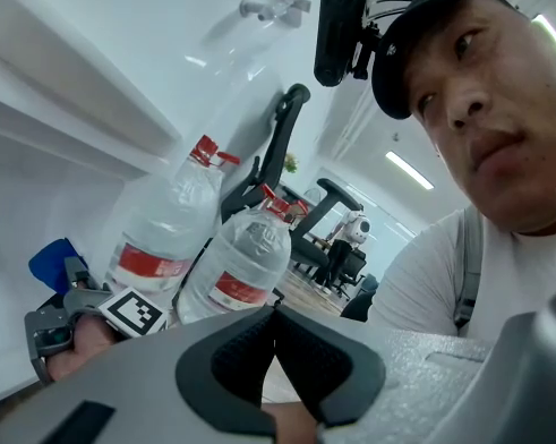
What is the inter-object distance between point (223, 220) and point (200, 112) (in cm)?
63.7

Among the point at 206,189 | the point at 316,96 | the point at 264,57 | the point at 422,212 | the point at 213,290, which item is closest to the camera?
the point at 206,189

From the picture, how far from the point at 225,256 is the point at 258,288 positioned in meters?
0.13

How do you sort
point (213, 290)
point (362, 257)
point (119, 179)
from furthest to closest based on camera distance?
point (362, 257), point (213, 290), point (119, 179)

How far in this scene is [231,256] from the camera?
0.45 metres

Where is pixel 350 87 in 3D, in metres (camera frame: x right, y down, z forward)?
(1.245, -2.282, 2.329)

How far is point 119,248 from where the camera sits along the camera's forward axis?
0.25 meters

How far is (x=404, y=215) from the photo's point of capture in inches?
149.52

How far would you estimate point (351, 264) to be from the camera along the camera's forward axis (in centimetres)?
308.7

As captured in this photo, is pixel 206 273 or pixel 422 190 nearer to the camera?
pixel 206 273

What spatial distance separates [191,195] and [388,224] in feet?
14.76

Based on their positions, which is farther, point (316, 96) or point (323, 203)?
point (316, 96)

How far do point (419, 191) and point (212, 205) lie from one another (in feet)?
15.83

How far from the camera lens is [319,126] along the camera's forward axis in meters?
2.43

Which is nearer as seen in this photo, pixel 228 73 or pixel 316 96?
pixel 228 73

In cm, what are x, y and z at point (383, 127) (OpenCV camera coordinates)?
(210.5, -187.1, 282.9)

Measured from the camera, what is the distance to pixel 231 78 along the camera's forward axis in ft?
0.64

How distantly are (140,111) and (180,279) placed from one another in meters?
0.40

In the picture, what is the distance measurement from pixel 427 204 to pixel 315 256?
4.53 m

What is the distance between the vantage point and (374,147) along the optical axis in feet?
11.20

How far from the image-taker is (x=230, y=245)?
1.489 ft

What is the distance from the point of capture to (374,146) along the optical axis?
338.8 cm

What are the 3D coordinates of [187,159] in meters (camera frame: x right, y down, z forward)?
(-0.190, -0.132, 0.322)
